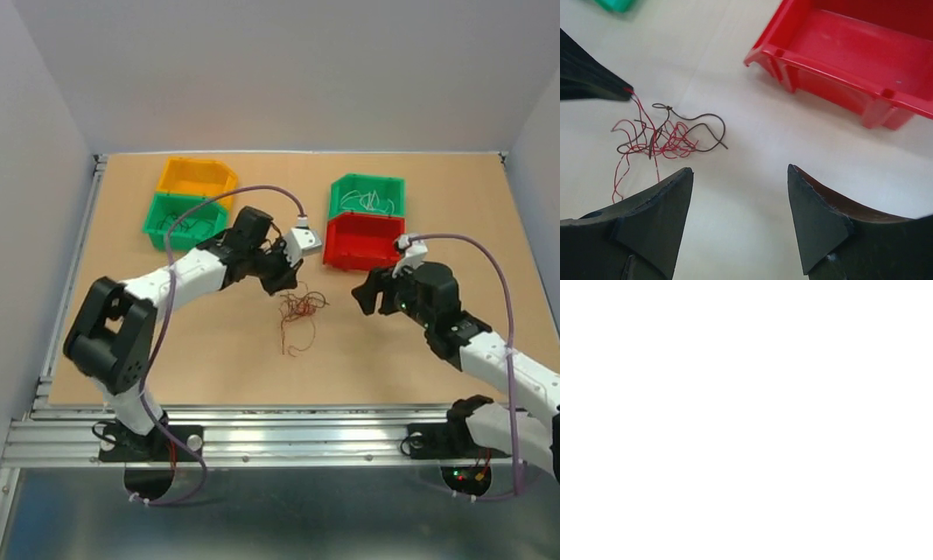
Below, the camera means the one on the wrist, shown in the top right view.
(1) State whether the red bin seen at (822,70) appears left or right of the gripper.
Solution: Should be right.
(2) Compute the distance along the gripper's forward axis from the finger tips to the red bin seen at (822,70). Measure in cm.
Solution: 7.6 cm in the pointing direction.
